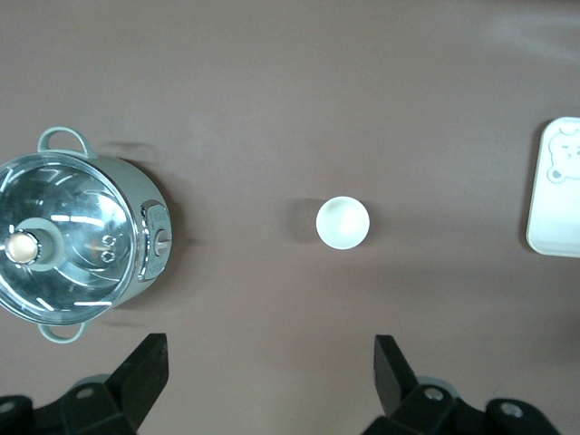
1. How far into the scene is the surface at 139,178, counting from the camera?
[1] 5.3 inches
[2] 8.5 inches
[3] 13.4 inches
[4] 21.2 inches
[4]
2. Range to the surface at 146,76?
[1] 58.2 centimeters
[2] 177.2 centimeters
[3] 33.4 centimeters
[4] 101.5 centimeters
[1]
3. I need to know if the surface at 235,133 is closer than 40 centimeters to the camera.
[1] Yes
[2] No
[2]
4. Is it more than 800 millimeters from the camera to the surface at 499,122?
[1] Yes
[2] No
[2]
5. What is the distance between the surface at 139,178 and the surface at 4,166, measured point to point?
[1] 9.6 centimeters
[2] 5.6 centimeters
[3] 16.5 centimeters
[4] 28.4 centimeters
[3]
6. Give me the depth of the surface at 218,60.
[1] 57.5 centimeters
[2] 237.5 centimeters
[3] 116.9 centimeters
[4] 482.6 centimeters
[1]
